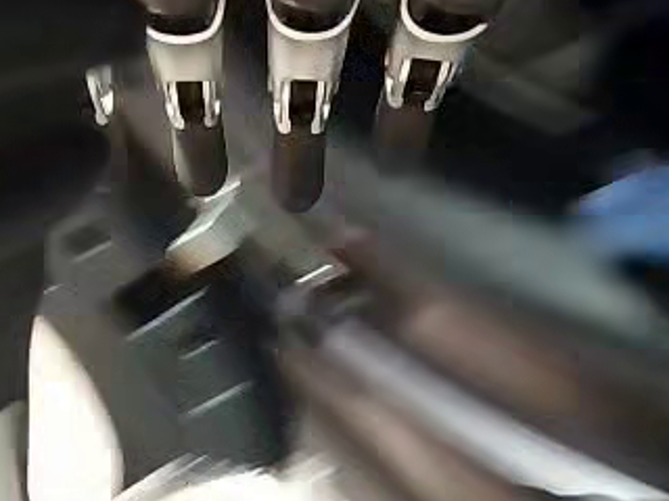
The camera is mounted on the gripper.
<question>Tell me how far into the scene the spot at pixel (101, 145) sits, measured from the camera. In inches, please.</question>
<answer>2.5 inches</answer>
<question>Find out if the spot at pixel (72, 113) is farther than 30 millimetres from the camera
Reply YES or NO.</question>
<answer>YES</answer>
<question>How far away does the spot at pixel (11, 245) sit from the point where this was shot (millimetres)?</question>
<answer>57 millimetres</answer>
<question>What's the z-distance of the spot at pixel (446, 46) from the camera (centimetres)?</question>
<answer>13.1 centimetres</answer>
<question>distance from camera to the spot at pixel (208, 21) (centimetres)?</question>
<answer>12.5 centimetres</answer>
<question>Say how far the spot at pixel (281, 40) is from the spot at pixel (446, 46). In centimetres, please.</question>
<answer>3.0 centimetres</answer>
